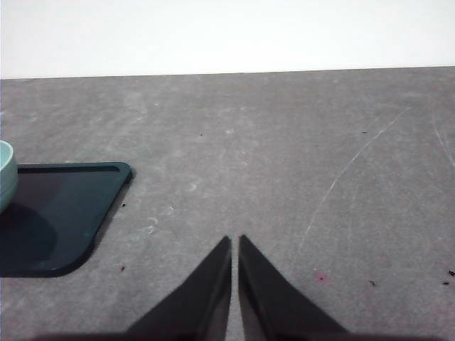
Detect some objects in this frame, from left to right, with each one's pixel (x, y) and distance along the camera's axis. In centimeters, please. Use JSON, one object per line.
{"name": "light green bowl", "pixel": [8, 169], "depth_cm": 29.4}
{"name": "black tray", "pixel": [55, 214], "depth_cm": 31.8}

